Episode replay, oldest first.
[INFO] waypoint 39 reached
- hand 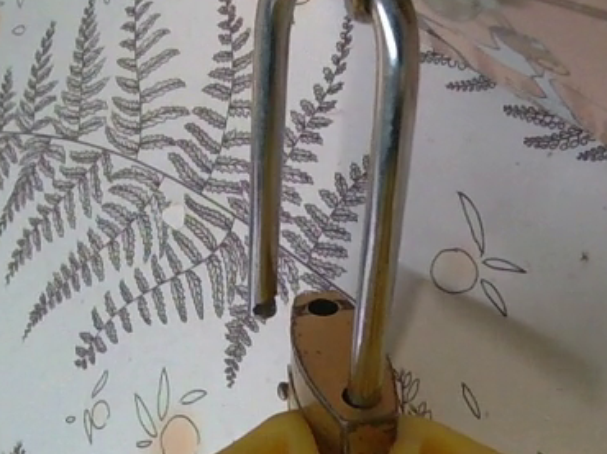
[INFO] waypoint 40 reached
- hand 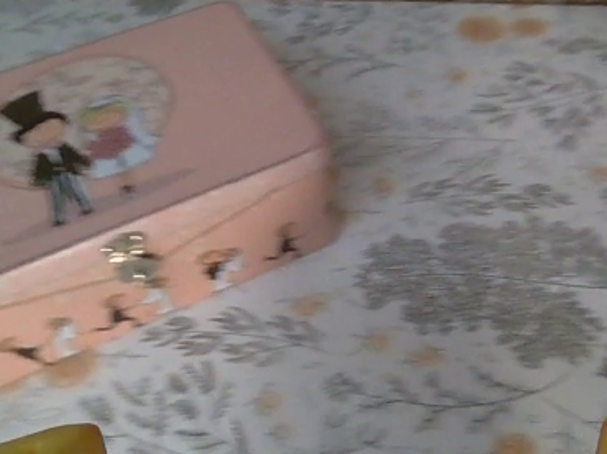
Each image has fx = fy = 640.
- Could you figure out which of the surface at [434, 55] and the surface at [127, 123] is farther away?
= surface at [434, 55]
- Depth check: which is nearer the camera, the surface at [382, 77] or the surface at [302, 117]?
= surface at [302, 117]
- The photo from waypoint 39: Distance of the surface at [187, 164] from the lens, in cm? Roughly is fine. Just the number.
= 15
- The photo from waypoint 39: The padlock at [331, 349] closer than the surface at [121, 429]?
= Yep
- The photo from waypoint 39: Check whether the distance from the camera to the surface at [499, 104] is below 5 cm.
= Nope
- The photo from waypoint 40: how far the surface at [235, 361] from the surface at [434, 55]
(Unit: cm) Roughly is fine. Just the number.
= 31
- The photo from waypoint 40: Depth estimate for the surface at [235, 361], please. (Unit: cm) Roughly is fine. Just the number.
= 37
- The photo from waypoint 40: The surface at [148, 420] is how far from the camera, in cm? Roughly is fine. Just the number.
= 35
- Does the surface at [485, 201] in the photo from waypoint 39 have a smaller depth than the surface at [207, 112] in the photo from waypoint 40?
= Yep
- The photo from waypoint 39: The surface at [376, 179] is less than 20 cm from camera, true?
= Yep
